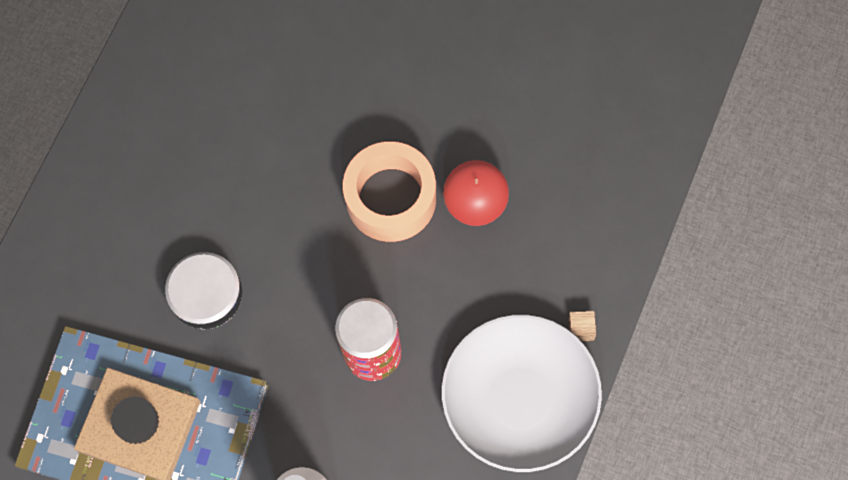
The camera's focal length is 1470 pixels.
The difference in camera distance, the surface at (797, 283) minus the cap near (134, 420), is 1.02 m.
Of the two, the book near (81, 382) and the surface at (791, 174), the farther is the surface at (791, 174).
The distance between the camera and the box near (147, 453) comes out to 1.62 m.
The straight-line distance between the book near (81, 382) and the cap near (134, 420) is 0.10 m.
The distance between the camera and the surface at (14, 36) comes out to 2.82 m.
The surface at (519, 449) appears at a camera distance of 1.64 m.
